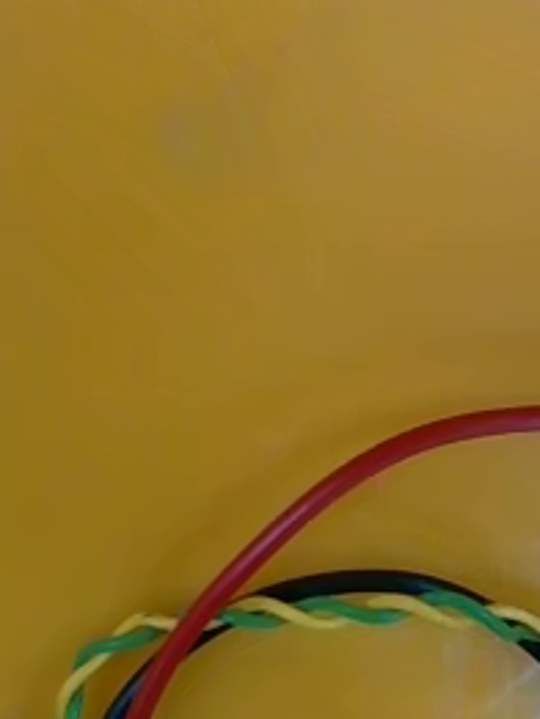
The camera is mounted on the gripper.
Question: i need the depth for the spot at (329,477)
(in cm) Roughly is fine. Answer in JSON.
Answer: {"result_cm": 9}

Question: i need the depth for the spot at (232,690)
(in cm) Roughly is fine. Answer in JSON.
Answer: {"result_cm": 10}

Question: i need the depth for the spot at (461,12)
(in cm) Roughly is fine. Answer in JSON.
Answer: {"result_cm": 8}

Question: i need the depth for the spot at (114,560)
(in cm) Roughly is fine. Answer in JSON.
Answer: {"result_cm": 9}

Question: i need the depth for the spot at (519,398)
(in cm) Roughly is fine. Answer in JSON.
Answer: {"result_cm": 9}

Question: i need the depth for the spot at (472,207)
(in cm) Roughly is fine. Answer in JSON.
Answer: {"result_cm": 9}

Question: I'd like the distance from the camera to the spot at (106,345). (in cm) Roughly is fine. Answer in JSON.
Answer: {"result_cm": 9}

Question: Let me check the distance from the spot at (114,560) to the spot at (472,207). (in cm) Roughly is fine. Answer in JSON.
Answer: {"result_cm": 4}

